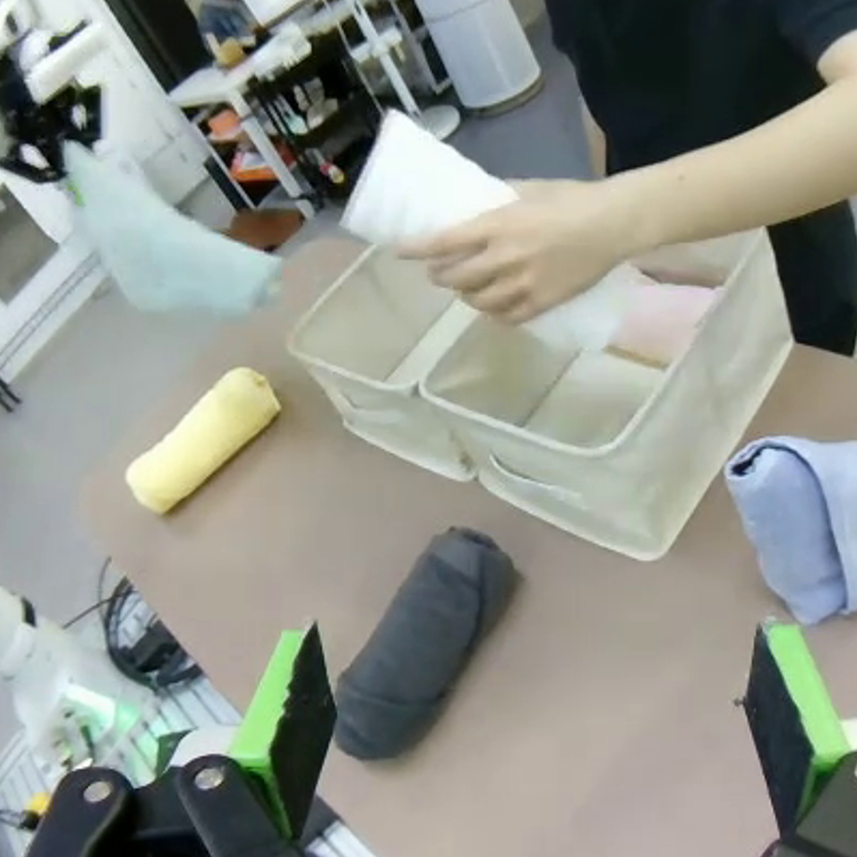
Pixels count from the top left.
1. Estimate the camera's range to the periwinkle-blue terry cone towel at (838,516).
18.5 in
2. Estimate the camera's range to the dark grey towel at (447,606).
24.2 in
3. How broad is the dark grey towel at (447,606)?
3.0 in
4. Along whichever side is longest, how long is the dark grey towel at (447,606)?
8.2 in
